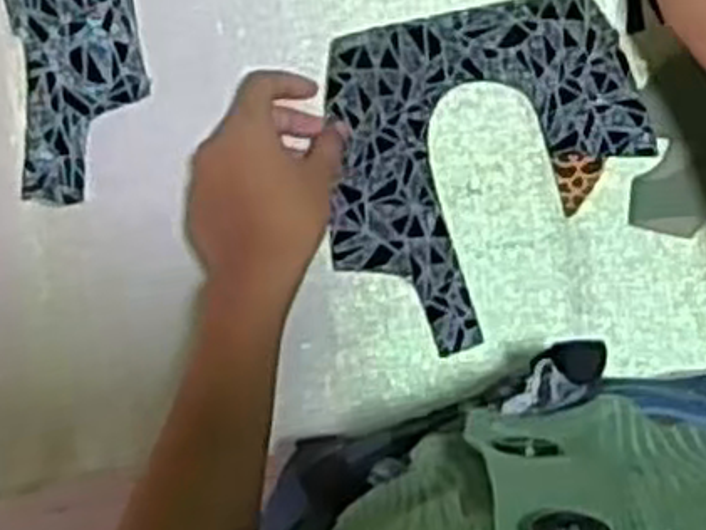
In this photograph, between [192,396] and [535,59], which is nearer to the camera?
[192,396]

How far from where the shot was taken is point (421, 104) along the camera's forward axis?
0.671 m

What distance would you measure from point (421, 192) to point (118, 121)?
17.4 cm

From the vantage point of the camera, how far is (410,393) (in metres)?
0.685

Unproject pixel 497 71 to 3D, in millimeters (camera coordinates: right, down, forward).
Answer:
(80, -108, 664)

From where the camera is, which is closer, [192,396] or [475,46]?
[192,396]

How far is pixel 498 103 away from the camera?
66.8cm

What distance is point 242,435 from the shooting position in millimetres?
533

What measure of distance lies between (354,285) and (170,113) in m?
0.142

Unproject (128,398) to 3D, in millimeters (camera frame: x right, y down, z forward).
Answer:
(-125, 73, 703)

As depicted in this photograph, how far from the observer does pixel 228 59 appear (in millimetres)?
682

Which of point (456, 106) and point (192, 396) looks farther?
point (456, 106)

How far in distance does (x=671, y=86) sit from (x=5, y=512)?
3.727 feet

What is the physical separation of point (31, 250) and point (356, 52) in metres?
0.213

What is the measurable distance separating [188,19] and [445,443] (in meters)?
0.334

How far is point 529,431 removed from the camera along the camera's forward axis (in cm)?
42.8

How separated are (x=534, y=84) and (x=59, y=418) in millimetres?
325

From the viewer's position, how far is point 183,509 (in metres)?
0.513

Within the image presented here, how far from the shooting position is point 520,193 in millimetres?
676

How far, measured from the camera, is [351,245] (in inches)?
26.84

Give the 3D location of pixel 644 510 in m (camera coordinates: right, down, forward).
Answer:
(0.080, 0.067, 0.333)
